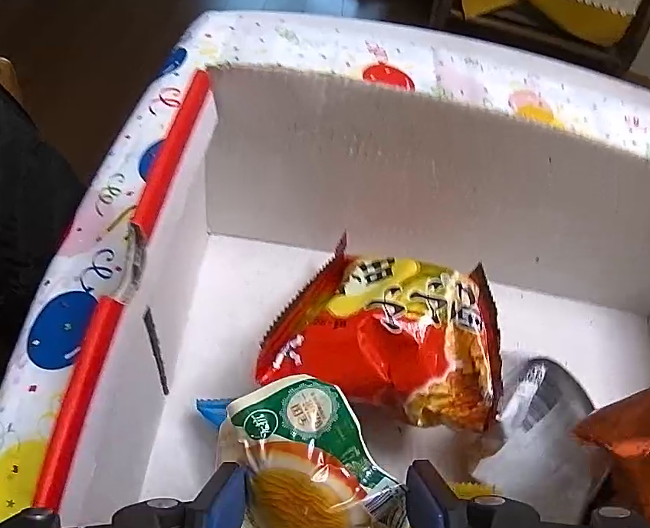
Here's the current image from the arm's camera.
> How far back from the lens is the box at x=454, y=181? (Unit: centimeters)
26.7 centimeters.
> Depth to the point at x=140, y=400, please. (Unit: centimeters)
21.0 centimeters.
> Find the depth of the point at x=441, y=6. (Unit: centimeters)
183.3 centimeters.
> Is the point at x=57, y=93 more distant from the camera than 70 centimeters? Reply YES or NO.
YES.
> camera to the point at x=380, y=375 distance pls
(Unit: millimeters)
209 millimeters.
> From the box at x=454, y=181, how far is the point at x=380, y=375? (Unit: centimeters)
10.7 centimeters.
